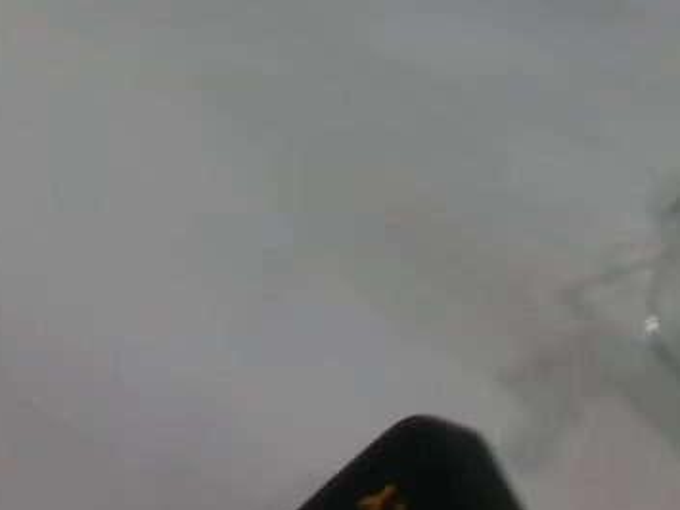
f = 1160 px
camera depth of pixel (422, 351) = 36.4 cm
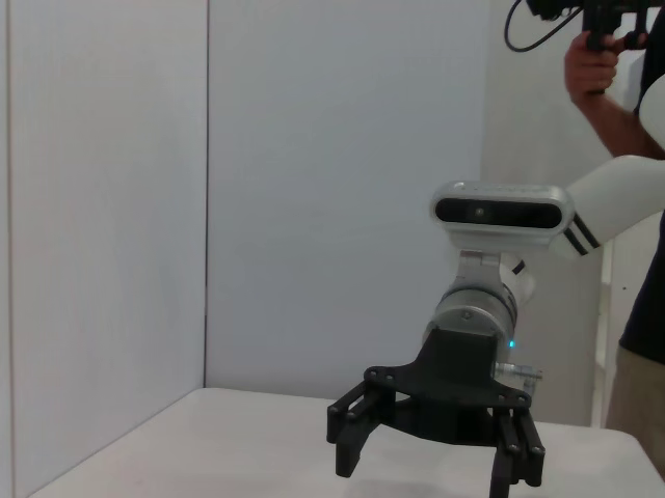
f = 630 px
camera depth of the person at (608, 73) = 82.7 cm
